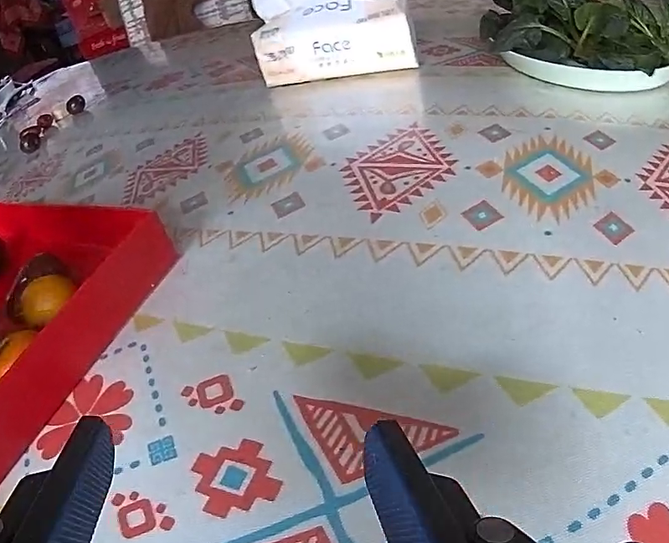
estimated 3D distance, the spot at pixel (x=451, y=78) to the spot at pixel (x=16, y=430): 392 mm
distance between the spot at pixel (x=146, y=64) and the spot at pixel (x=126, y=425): 627 mm
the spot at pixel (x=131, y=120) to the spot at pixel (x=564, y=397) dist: 483 mm
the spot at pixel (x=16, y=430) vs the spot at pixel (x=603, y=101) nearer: the spot at pixel (x=16, y=430)
